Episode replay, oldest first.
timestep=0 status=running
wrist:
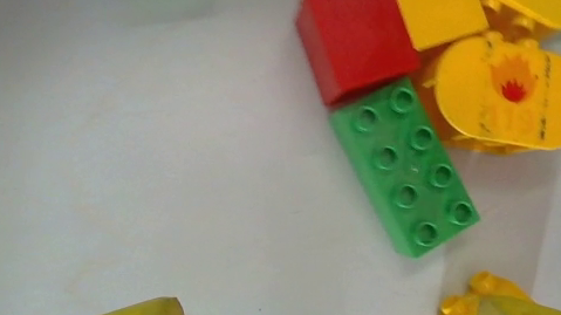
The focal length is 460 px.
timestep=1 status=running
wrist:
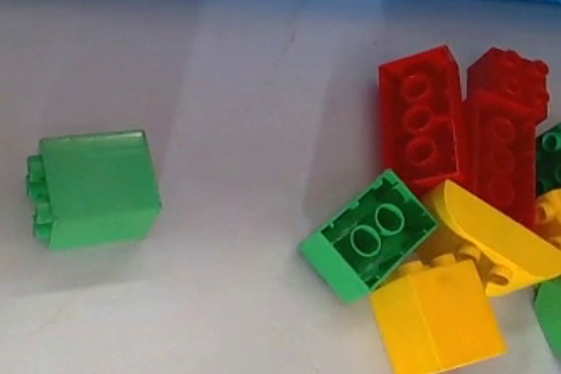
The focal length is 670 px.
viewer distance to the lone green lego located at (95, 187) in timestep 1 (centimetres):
23
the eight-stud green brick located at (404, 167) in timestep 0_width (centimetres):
3
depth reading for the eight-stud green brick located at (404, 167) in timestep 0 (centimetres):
17
